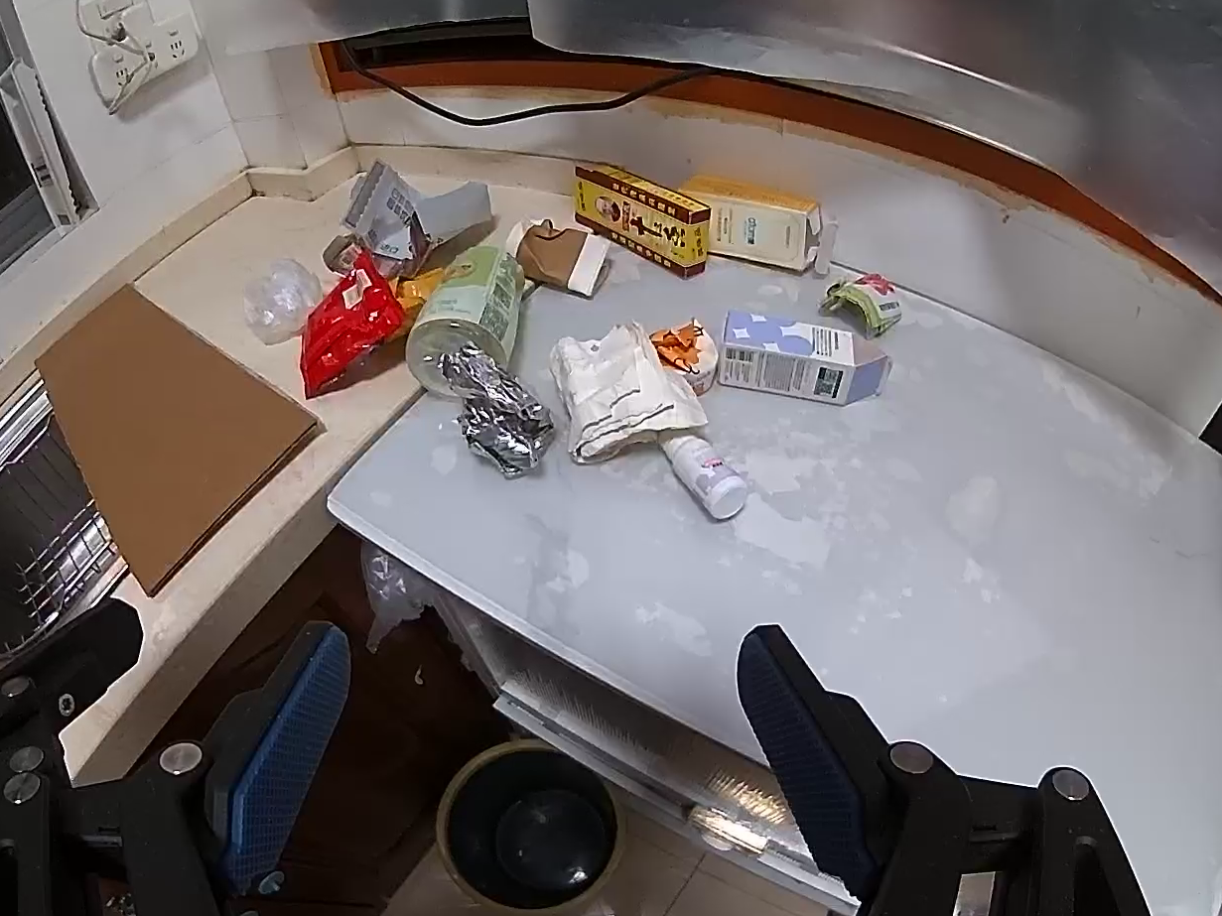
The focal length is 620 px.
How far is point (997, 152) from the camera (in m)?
0.29
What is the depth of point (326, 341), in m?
0.41
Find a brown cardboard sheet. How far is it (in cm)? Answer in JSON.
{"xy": [169, 428], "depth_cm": 42.3}
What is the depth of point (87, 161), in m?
0.53
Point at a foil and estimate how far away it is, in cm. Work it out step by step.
Position in the image: (505, 423)
Edge pixels: (442, 364), (539, 458)
Size in the image = sqrt((539 - 442)**2 + (458 - 364)**2) = 135 px
Real size ~ 7.6 cm
Depth = focal length * real size / size in the image = 620 * 7.6 / 135 = 34.9 cm
